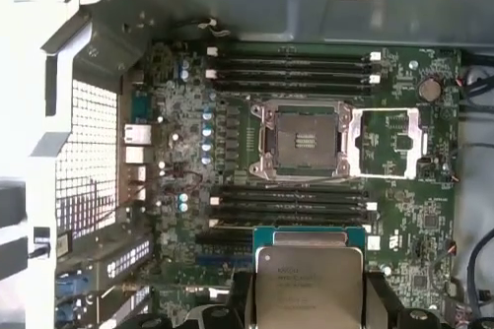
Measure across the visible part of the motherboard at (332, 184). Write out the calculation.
Actual size ≈ 30.6 cm
Edge pixels: (127, 180), (453, 187)
Apparent size = sqrt((453 - 127)^2 + (187 - 180)^2) = 326 px
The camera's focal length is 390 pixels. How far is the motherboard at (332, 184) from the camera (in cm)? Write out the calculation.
Depth = focal length * actual size / apparent size = 390 * 30.6 / 326 = 36.6 cm
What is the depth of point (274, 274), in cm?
15.9
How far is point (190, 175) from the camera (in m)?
0.370
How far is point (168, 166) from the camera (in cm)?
36.7
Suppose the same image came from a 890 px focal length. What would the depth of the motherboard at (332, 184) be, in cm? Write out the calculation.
Depth = focal length * actual size / apparent size = 890 * 30.6 / 326 = 83.5 cm
